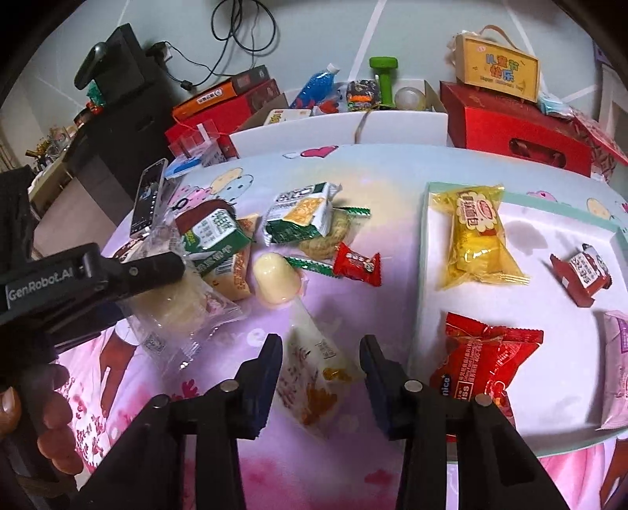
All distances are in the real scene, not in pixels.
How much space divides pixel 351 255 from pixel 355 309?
0.042 metres

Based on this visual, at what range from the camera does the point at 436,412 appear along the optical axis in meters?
0.061

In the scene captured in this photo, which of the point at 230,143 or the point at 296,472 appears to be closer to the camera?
the point at 296,472

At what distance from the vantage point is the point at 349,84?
1.479 feet

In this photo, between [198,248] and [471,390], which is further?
[198,248]

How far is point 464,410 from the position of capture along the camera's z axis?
0.063m

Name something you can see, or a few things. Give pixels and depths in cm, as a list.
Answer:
- white packet (314, 377): 14.4 cm
- tray (422, 255): 17.6 cm

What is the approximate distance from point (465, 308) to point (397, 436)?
5.09 inches

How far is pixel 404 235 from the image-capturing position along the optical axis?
21.1 cm

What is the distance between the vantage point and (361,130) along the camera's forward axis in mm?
338

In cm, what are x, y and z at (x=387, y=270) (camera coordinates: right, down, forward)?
(5.7, -0.5, 19.5)

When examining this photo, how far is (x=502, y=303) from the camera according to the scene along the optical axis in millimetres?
149

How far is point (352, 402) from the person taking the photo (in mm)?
144

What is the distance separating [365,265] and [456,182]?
17.2 cm

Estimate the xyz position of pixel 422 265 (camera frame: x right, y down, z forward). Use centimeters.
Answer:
(8.0, -0.9, 17.3)

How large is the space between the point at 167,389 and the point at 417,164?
379 millimetres

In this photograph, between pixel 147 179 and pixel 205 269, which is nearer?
pixel 205 269

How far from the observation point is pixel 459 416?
6.1 cm
